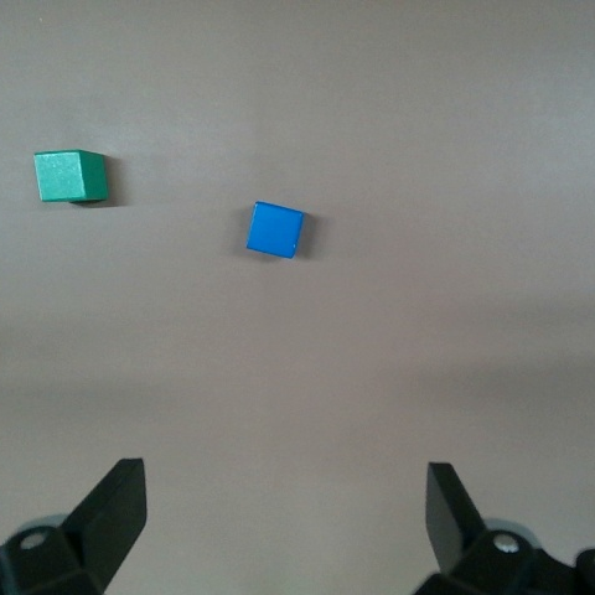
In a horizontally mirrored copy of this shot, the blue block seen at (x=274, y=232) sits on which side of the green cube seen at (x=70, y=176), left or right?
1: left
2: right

1

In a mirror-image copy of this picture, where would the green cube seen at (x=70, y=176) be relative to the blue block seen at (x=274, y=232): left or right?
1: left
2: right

2

